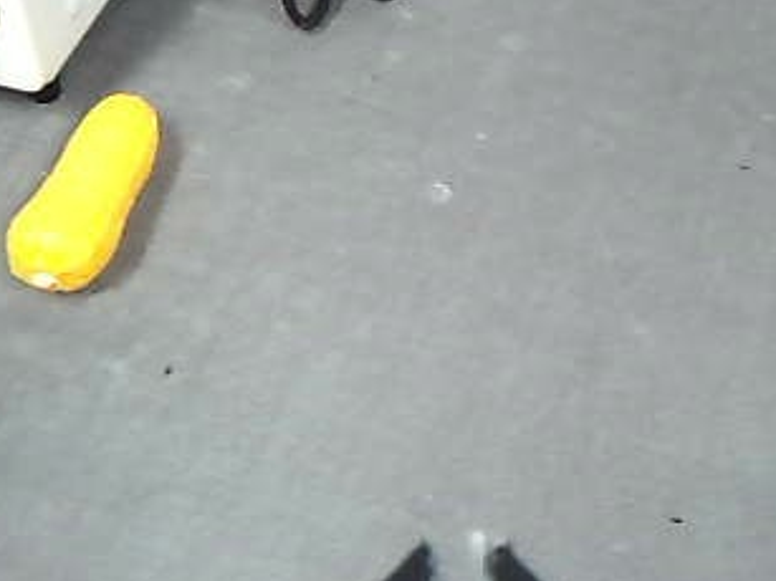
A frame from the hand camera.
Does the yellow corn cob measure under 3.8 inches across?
yes
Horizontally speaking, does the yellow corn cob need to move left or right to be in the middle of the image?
right
